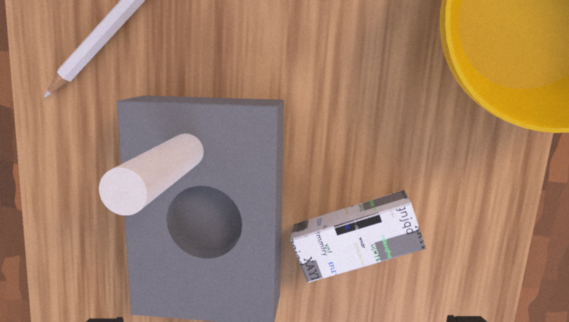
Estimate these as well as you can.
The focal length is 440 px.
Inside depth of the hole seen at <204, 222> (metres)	0.012 m
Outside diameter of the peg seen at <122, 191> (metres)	0.015 m
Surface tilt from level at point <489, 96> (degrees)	63 deg
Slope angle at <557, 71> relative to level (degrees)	0 deg
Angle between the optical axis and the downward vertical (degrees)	14 deg
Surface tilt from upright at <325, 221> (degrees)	0 deg
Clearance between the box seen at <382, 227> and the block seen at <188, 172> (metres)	0.006 m
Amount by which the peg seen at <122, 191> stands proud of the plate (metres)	0.059 m
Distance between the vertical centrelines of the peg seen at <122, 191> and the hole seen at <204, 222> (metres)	0.033 m
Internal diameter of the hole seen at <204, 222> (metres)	0.034 m
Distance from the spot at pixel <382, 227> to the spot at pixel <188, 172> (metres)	0.088 m
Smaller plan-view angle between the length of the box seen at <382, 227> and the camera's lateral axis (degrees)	20 deg
